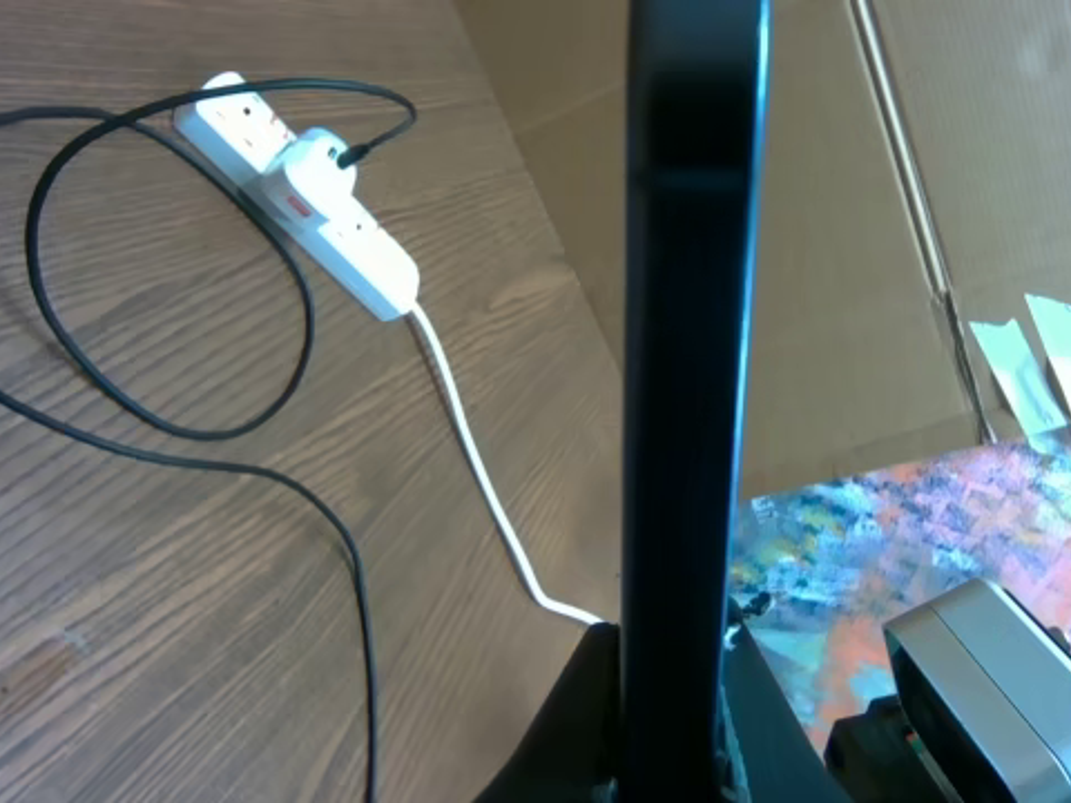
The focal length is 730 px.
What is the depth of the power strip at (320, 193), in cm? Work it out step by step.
Real size ≈ 19.3 cm
Endpoints: (218, 98), (419, 285)
Size in pixels = sqrt((419 - 218)^2 + (285 - 98)^2) = 275 px
Depth = focal length * real size / size in pixels = 730 * 19.3 / 275 = 51.2 cm
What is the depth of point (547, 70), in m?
0.90
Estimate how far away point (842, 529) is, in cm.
110.2
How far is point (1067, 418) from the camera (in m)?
0.95
